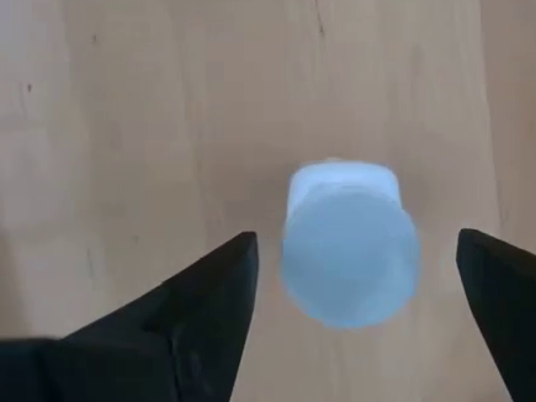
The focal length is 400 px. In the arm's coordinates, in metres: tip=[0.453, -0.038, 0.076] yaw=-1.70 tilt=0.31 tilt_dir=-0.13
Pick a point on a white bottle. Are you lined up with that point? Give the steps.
White bottle: at (351, 241)
Going straight down, the gripper lands at: (361, 251)
Offset right in the image: about -0.003 m
Offset up in the image: about 0.003 m
Image right, in the arm's axes = (cos(yaw), sin(yaw)) = (cos(-1.70), sin(-1.70)) = (-0.129, -0.992)
Image up, in the arm's axes = (-sin(yaw), cos(yaw)) = (0.992, -0.129)
Move = offset right * image right + offset up * image up = -0.003 * (-0.129, -0.992) + 0.003 * (0.992, -0.129) = (0.003, 0.003) m
Goal = tip + move = (0.453, -0.038) + (0.003, 0.003) = (0.456, -0.035) m
Length of the move = sqrt(0.003^2 + 0.003^2) = 0.004 m
Lined up (within 0.02 m)? 0.004 < 0.02, so yes
